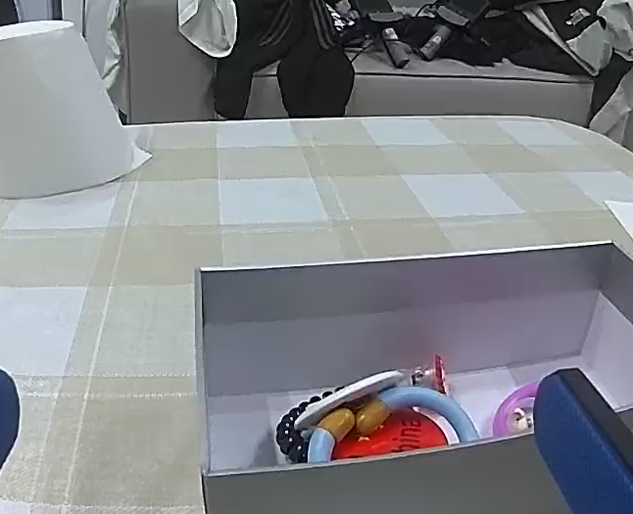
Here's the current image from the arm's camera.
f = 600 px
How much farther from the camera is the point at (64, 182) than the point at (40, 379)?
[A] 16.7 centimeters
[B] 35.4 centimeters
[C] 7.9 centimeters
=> A
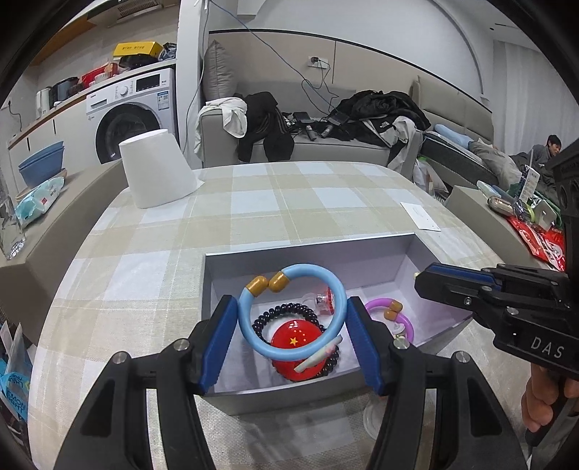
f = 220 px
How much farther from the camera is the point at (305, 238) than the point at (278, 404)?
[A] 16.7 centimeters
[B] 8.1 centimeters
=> A
